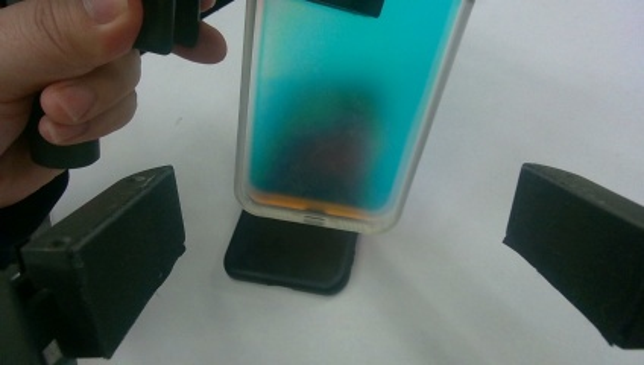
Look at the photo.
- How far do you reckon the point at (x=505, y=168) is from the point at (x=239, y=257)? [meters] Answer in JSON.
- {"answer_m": 0.168}
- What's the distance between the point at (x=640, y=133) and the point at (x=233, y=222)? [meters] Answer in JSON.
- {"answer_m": 0.252}
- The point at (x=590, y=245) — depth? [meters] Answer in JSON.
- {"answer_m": 0.068}
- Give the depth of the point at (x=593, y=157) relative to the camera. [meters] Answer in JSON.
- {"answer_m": 0.188}
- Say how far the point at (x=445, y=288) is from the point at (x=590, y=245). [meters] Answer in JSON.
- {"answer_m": 0.108}
